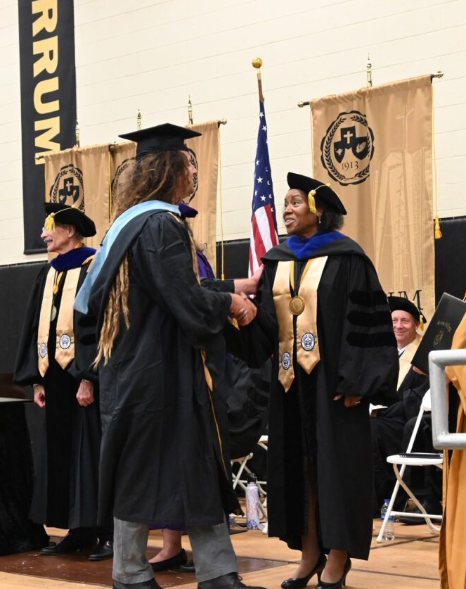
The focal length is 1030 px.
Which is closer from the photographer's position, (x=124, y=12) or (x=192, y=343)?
(x=192, y=343)

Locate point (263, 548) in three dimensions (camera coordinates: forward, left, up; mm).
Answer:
(5538, -167, -1369)

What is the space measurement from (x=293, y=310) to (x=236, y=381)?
1519 mm

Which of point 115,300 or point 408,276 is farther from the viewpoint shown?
point 408,276

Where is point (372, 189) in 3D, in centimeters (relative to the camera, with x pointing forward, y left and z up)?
(780, -106, 79)

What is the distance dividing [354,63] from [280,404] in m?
4.77

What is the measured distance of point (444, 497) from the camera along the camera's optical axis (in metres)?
3.65

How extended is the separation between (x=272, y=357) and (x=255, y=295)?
0.28 meters

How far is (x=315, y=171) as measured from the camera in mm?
8100

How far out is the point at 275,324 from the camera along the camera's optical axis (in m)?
4.43

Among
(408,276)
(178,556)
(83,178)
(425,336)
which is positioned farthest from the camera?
(83,178)

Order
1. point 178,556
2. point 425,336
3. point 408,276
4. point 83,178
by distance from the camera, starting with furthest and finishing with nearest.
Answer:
point 83,178, point 408,276, point 178,556, point 425,336

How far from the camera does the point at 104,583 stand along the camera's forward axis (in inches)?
180

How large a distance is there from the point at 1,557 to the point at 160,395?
2.06m

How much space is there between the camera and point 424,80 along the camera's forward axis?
7584mm

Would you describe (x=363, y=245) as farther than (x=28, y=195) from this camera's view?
No

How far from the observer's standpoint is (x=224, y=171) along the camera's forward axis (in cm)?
936

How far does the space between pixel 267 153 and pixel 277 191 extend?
739mm

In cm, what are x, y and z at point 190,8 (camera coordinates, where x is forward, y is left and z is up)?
(961, 40, 265)

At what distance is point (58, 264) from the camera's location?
5.93 m

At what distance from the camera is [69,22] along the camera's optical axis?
34.3 ft

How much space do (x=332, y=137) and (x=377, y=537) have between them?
3.48 meters

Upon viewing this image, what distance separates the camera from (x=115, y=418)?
3.99 m
